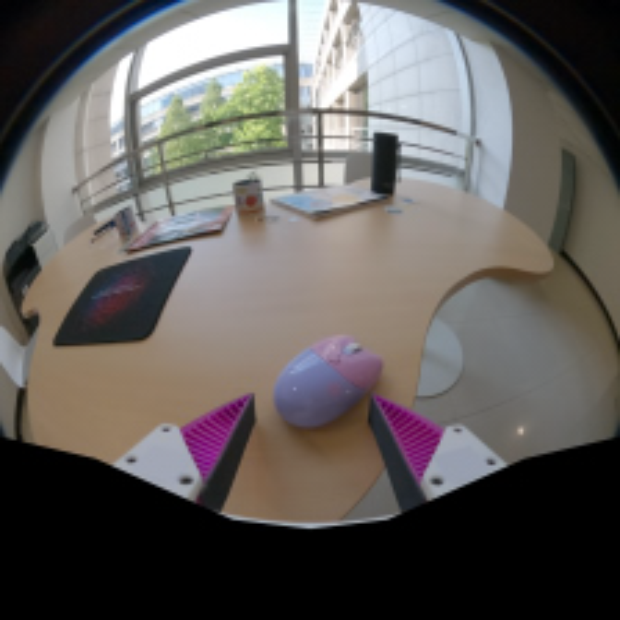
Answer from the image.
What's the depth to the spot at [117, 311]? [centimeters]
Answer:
29.9 cm
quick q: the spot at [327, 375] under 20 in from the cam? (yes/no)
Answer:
yes
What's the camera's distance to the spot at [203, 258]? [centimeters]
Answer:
40.2 cm
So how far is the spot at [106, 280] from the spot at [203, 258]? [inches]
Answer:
9.8 in
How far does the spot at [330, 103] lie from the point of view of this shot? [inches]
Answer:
50.9 in
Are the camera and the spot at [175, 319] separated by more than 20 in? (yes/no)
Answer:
no
